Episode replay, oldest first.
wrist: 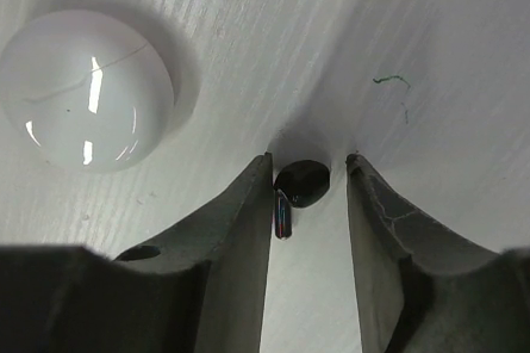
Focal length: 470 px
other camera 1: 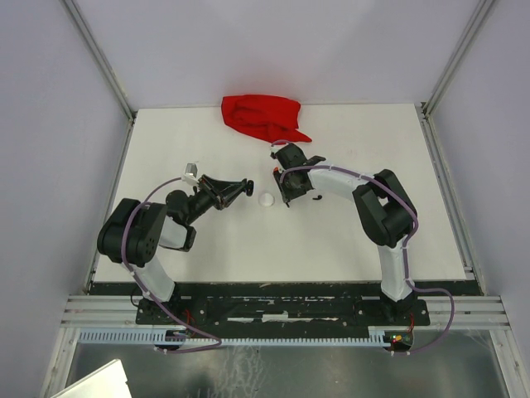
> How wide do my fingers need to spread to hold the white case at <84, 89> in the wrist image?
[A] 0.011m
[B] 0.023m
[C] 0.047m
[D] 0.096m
[C] 0.047m
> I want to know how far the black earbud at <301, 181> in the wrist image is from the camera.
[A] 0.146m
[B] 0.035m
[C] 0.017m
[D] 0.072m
[A] 0.146m
